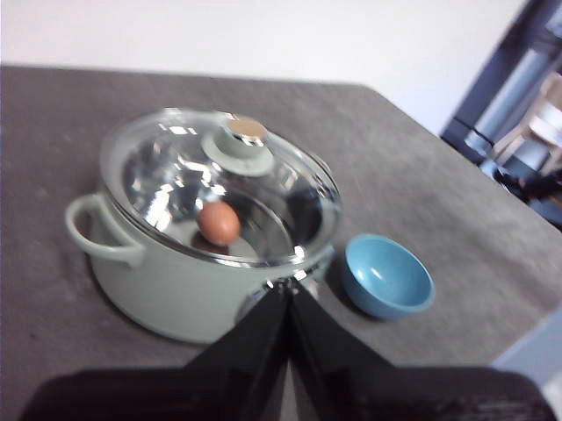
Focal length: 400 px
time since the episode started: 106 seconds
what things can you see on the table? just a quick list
a pot with a glass lid, a brown egg, a blue bowl

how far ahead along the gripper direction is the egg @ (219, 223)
Approx. 275 millimetres

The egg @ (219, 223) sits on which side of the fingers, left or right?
Left

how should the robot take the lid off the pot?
grip the knob on top and lift it slowly, keeping it level so nothing on or under it gets knocked.

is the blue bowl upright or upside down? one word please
upright

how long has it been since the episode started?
106 seconds

